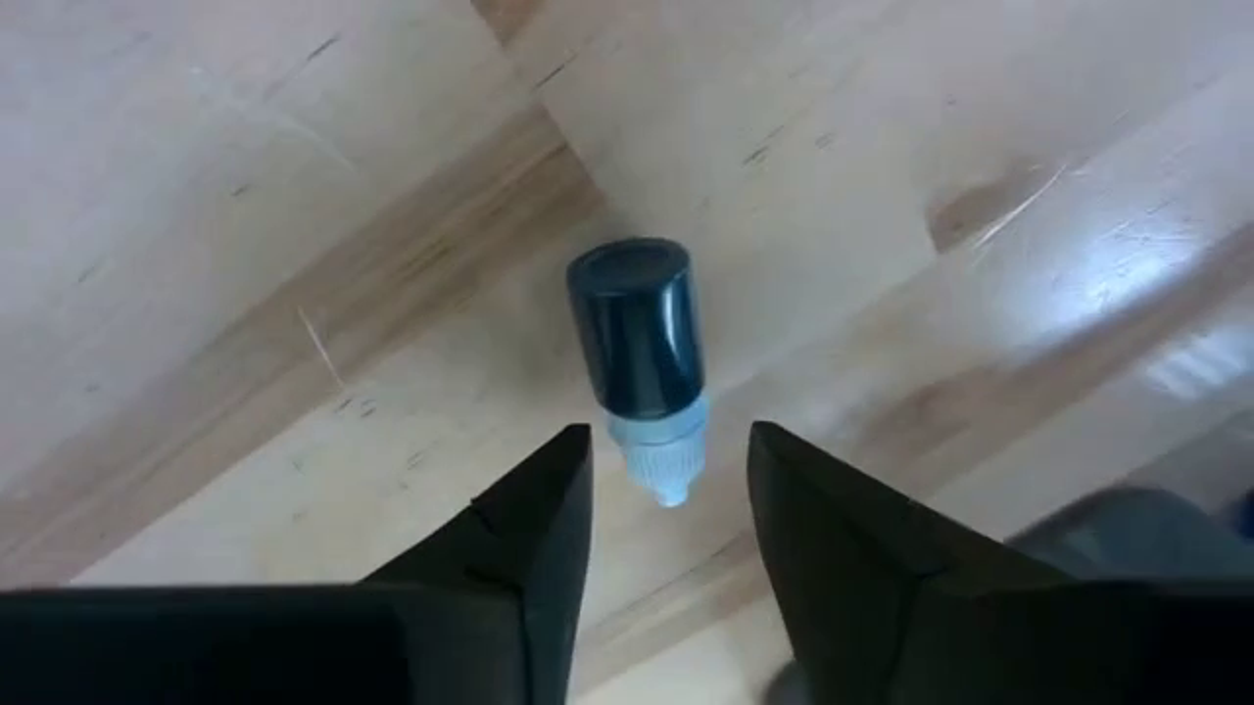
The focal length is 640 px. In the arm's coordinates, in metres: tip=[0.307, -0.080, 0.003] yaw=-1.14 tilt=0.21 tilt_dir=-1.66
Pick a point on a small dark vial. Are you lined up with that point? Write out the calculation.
Small dark vial: at (635, 357)
Spot straight below the gripper: (685, 458)
Gap right in the picture ≈ -0.011 m
Gap up in the picture ≈ 0.022 m
Picture right, in the arm's axes = (cos(yaw), sin(yaw)) = (cos(-1.14), sin(-1.14)) = (0.418, -0.909)
Picture up, in the arm's axes = (-sin(yaw), cos(yaw)) = (0.909, 0.418)
Move = gap right × picture right + gap up × picture up = -0.011 × (0.418, -0.909) + 0.022 × (0.909, 0.418) = (0.015, 0.019) m
Goal = tip + move = (0.307, -0.080) + (0.015, 0.019) = (0.322, -0.061) m
Distance to move = √(0.015² + 0.019²) = 0.024 m
Lined up (within 0.02 m)? 0.024 ≥ 0.02, so no
